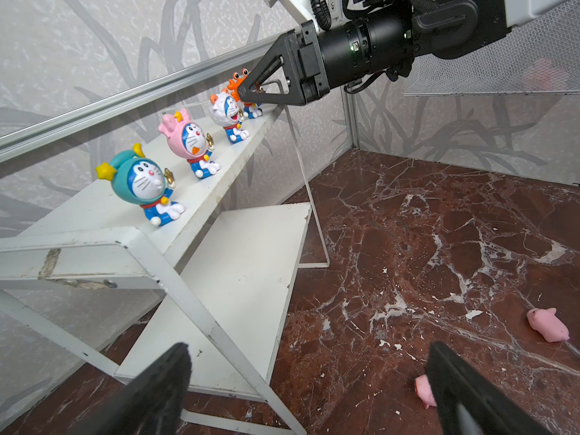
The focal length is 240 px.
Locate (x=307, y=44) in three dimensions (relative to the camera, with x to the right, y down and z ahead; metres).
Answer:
(0.019, -0.165, 0.248)

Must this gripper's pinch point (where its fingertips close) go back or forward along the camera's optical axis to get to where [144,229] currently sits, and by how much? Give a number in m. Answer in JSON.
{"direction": "forward", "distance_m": 0.086}

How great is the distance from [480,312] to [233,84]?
0.482m

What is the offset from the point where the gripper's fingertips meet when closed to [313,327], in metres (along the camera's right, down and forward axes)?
(0.039, 0.138, 0.353)

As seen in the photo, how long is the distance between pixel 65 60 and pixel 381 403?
71.6 cm

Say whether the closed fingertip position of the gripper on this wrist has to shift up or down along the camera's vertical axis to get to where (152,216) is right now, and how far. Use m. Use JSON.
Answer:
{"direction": "up", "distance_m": 0.051}

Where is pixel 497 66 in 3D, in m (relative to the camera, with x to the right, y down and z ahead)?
(0.442, -0.300, 0.482)

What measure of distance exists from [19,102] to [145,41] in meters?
0.225

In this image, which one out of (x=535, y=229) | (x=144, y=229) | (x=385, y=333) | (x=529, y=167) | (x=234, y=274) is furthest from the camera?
(x=529, y=167)

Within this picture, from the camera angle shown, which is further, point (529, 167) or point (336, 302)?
point (529, 167)

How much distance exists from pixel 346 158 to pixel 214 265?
2.066 ft

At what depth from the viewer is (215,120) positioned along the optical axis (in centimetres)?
24.9

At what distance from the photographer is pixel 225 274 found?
377 mm

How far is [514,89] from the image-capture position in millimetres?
466

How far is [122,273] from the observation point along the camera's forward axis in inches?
5.85

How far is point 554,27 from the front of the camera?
0.408 metres

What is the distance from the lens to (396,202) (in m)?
0.621

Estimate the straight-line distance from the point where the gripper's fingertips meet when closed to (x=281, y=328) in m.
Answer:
0.210

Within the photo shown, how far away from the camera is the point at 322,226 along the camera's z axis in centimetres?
64.1

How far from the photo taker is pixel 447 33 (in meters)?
0.222

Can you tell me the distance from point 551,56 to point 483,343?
19.90 inches

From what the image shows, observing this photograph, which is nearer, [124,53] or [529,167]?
[124,53]

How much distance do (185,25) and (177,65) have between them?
0.077 m

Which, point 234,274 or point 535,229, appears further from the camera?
point 535,229

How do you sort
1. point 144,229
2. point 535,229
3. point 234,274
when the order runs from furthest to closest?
point 535,229 → point 234,274 → point 144,229

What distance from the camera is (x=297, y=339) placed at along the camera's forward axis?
1.441 feet

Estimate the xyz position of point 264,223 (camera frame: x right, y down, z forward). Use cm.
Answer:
(-4.4, 1.1, 44.3)
